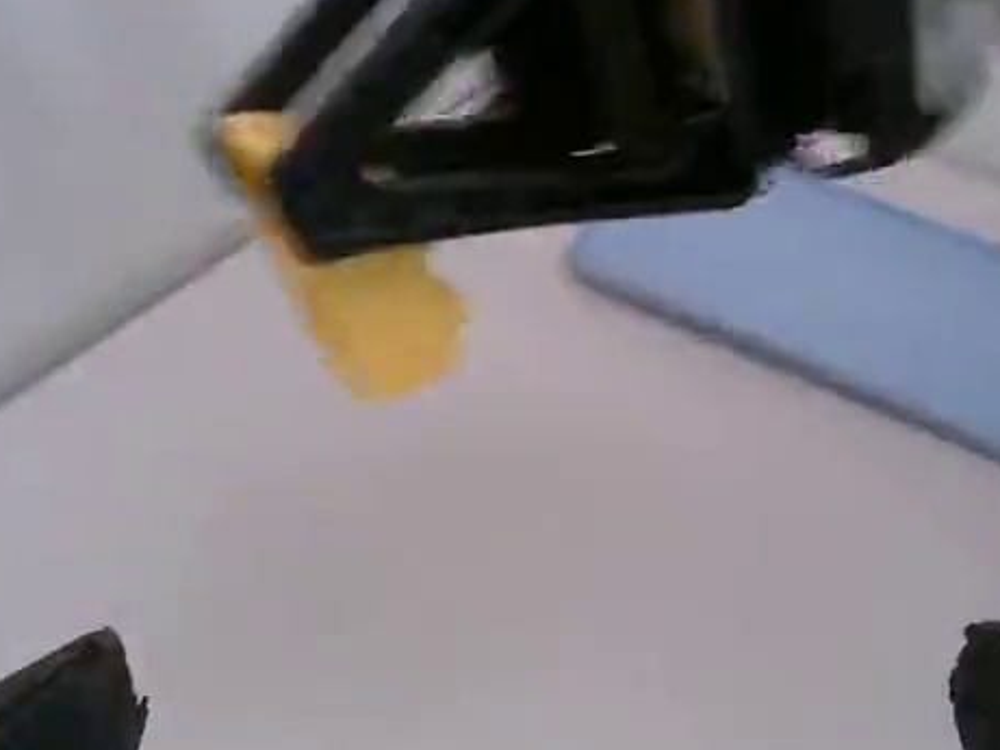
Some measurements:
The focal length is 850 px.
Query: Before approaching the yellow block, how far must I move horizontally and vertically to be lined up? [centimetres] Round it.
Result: Left 3 centimeters, up 2 centimeters.
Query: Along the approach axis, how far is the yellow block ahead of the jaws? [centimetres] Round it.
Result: 6 centimeters.
